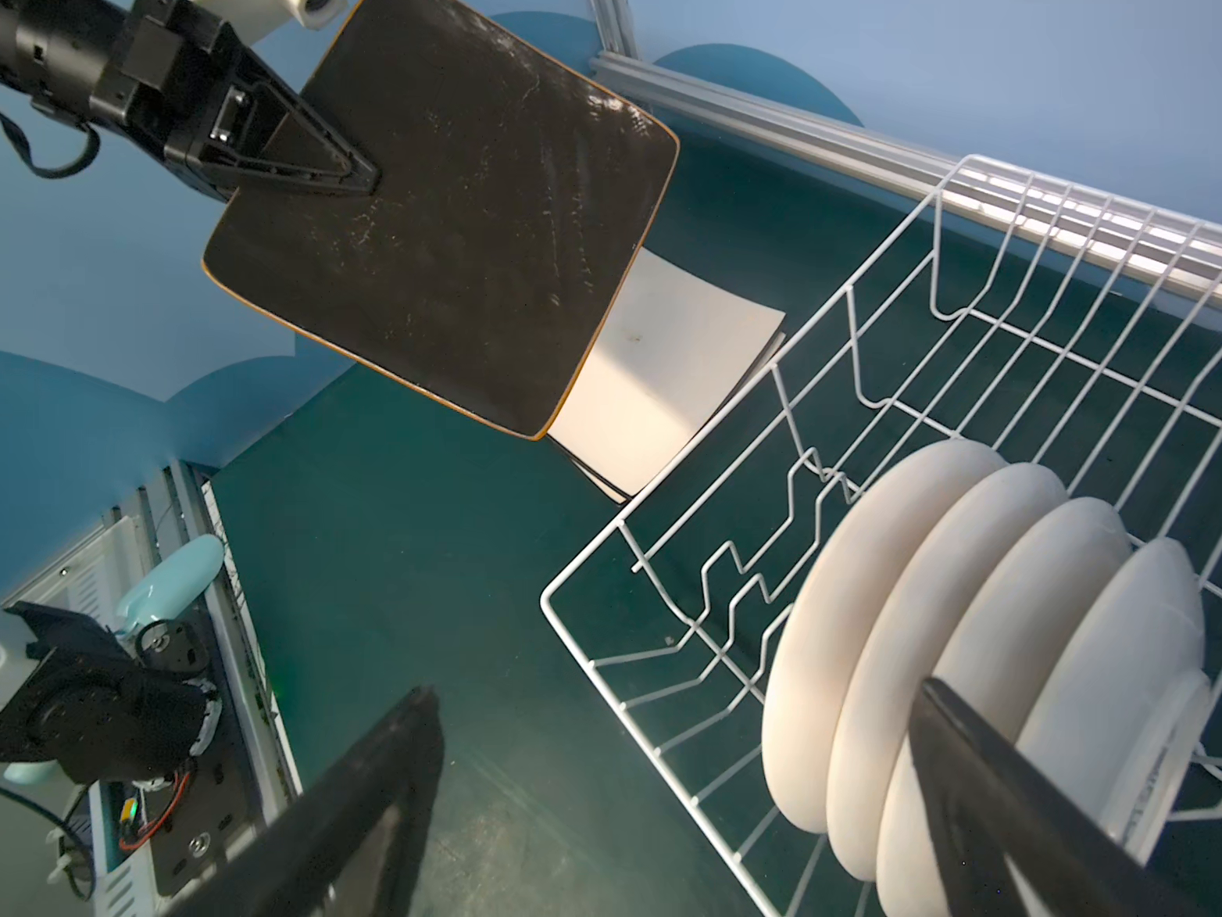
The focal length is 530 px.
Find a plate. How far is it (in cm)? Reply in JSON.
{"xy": [891, 517], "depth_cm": 21.1}
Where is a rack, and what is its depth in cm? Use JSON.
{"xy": [1120, 391], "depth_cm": 39.9}
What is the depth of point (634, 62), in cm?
70.4
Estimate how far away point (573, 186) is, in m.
0.31
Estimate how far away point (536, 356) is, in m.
0.30
